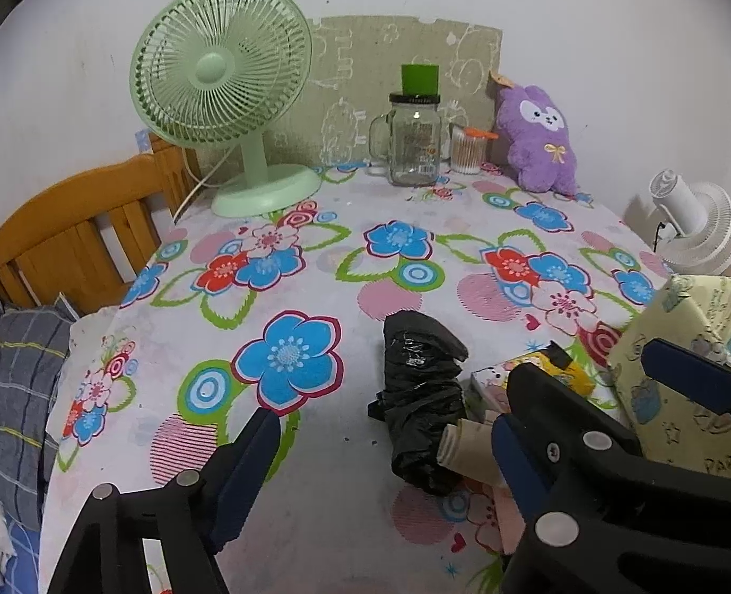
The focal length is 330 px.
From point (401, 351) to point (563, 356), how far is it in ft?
0.369

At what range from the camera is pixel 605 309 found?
25.1 centimetres

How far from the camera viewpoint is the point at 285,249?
34.5 cm

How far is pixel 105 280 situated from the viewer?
2.022 feet

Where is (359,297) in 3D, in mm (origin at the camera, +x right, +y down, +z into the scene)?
(-5, 1, 276)

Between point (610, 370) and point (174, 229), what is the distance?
1.797 feet

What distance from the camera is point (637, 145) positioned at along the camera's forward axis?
52.5cm

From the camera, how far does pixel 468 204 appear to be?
415mm

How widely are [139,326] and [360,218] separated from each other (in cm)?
27.6

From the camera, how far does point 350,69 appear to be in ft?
1.495

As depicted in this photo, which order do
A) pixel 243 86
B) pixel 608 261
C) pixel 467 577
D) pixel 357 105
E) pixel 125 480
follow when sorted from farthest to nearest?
1. pixel 357 105
2. pixel 608 261
3. pixel 243 86
4. pixel 125 480
5. pixel 467 577

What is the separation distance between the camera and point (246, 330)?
0.834 feet

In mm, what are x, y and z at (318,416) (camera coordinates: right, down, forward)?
(-30, 74, 193)

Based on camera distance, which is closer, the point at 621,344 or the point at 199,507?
the point at 199,507

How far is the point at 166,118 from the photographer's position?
0.933ft

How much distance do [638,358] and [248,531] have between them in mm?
263

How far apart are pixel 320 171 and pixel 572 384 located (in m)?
0.506

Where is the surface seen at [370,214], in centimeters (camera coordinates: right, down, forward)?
(0.6, -10.2, 39.4)

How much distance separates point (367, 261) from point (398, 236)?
0.188 ft

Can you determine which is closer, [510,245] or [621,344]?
[621,344]

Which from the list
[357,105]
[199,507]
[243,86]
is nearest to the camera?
[199,507]

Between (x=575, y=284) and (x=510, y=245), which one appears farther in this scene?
(x=510, y=245)

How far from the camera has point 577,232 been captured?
14.32 inches
